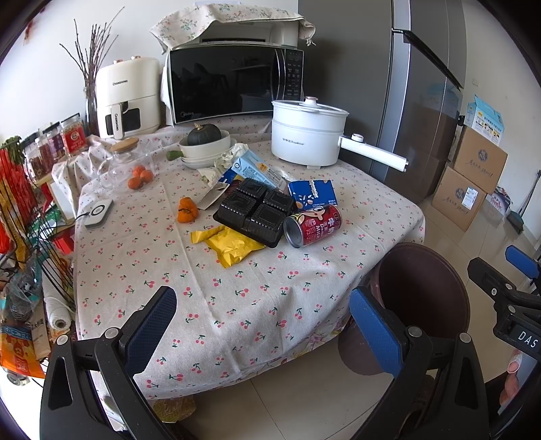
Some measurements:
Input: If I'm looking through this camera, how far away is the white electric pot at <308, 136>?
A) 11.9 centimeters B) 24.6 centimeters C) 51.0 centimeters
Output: C) 51.0 centimeters
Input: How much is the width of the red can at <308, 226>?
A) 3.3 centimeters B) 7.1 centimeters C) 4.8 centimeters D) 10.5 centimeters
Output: C) 4.8 centimeters
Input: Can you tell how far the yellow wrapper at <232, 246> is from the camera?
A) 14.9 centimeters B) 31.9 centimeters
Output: B) 31.9 centimeters
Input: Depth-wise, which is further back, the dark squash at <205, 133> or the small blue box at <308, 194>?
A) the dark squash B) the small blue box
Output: A) the dark squash
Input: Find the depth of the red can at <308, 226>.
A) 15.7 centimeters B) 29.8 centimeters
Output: B) 29.8 centimeters
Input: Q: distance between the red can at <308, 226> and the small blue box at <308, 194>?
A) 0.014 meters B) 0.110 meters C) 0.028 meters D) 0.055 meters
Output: B) 0.110 meters
